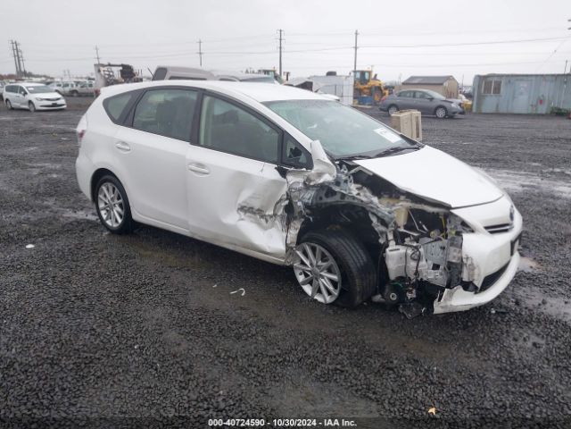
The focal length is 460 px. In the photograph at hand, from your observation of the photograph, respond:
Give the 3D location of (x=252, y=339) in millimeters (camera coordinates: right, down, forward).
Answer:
(-231, 883, 3230)

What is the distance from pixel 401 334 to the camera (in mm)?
3283

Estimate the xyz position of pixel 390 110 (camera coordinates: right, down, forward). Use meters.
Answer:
(5.76, -5.71, 25.00)

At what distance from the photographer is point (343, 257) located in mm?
3355

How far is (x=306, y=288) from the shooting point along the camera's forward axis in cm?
377

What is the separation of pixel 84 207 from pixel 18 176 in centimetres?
306

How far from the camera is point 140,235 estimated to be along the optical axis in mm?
5250

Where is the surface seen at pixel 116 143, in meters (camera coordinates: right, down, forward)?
(-1.77, -0.74, 4.78)

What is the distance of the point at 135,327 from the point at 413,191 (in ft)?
7.41

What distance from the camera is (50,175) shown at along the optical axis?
338 inches

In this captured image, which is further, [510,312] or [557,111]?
[557,111]

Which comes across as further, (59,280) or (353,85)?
(353,85)

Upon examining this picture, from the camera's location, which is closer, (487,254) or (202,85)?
(487,254)

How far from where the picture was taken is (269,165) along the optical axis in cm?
370

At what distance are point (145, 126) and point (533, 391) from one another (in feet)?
13.1

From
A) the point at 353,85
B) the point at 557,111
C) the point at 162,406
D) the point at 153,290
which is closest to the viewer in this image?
the point at 162,406

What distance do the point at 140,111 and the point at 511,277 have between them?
381cm

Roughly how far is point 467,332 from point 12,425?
2939 millimetres

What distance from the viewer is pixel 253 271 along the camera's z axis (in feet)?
14.1

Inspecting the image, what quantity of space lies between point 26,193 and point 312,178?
5.77 m

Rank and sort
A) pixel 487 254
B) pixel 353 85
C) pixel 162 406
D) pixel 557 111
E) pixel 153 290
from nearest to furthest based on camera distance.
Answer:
pixel 162 406 < pixel 487 254 < pixel 153 290 < pixel 557 111 < pixel 353 85

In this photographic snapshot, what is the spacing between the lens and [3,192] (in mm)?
7332

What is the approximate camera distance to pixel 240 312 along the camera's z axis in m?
3.59
